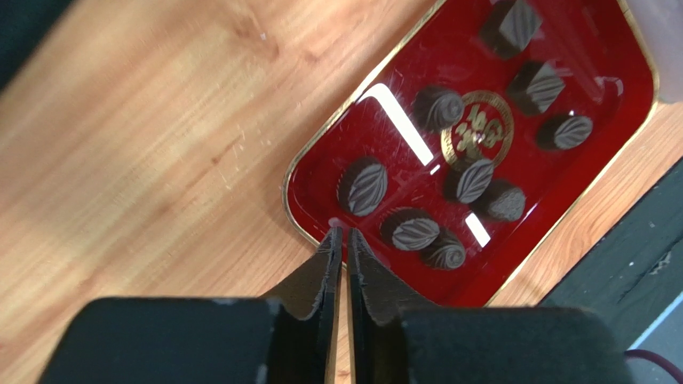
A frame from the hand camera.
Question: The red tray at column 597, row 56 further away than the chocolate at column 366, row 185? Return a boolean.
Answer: true

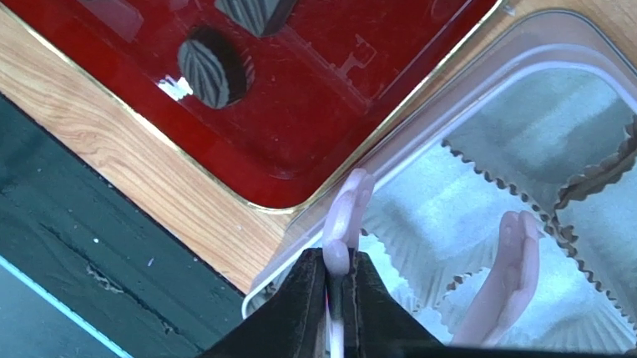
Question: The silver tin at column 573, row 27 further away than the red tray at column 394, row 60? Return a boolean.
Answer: false

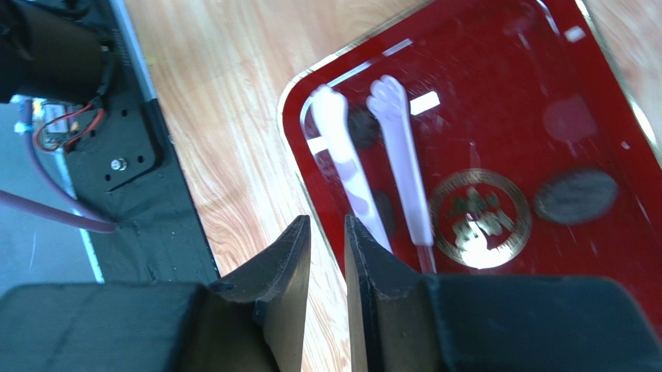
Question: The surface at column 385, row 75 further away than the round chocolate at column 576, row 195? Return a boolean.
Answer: true

